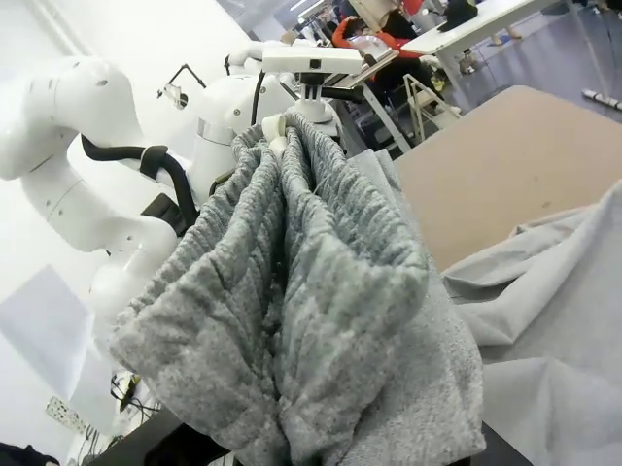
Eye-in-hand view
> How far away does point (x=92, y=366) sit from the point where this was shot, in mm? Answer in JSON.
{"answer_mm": 731}
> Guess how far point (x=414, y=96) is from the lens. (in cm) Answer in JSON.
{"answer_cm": 222.9}
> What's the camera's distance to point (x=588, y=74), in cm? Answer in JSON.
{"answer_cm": 175.5}
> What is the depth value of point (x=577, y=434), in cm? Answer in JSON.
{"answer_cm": 17.1}
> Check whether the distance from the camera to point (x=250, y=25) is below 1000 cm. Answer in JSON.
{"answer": true}
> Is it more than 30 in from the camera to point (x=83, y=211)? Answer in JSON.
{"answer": false}
